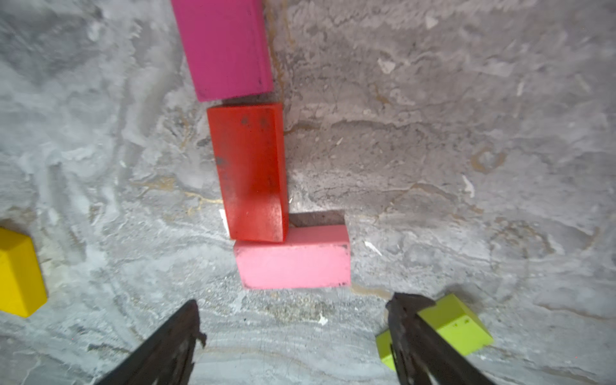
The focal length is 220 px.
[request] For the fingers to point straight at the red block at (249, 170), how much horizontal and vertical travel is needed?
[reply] Left by 2 cm / up by 5 cm
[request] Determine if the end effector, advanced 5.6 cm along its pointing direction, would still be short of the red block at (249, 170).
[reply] Nope
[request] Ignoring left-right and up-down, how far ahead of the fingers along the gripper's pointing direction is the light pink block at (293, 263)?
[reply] 2 cm
